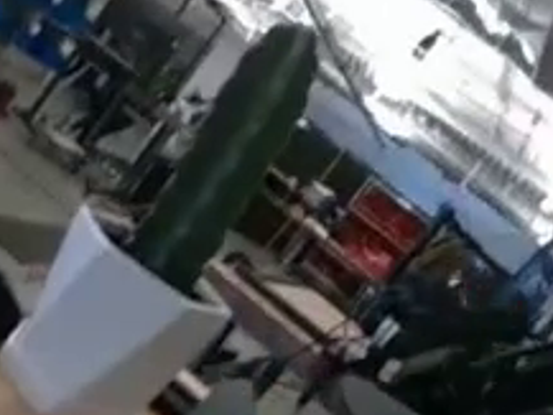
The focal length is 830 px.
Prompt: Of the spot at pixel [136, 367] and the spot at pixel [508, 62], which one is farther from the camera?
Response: spot at pixel [508, 62]

